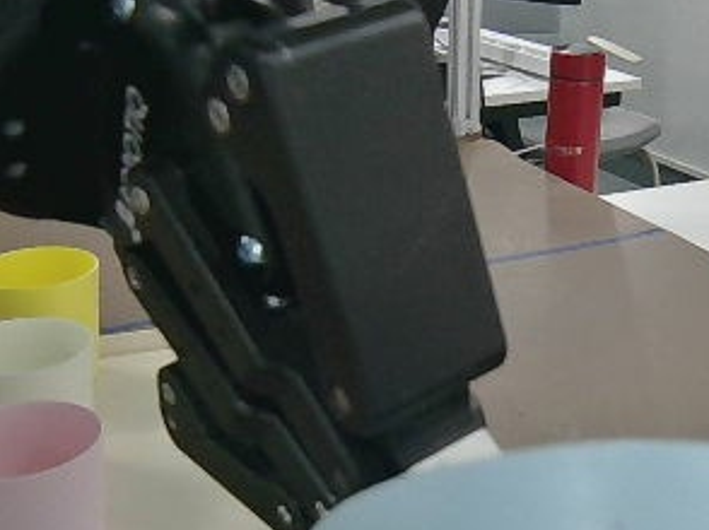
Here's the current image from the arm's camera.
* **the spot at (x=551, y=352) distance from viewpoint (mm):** 825
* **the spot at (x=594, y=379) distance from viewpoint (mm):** 780
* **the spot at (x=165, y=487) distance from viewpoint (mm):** 665
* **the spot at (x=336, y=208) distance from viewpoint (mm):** 185
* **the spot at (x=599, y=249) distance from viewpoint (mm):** 1026
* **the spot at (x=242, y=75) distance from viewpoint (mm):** 183
